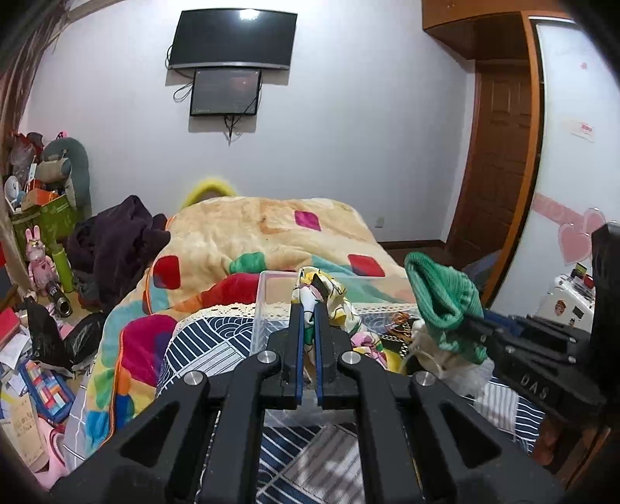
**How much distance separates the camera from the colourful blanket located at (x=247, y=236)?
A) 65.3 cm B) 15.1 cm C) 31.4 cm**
A

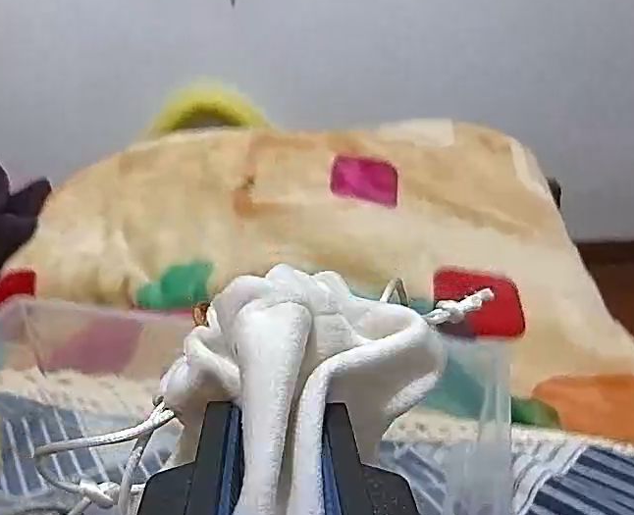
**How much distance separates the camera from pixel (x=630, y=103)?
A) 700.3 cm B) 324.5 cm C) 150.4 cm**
C

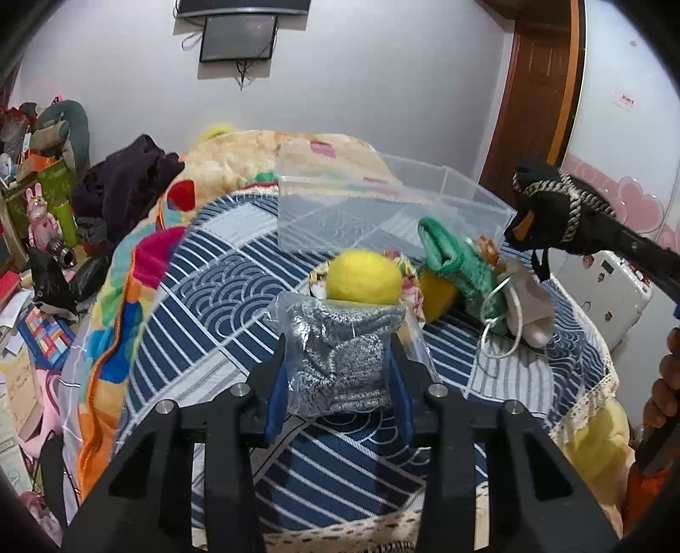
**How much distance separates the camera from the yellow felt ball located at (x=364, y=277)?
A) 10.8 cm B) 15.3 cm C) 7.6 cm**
B

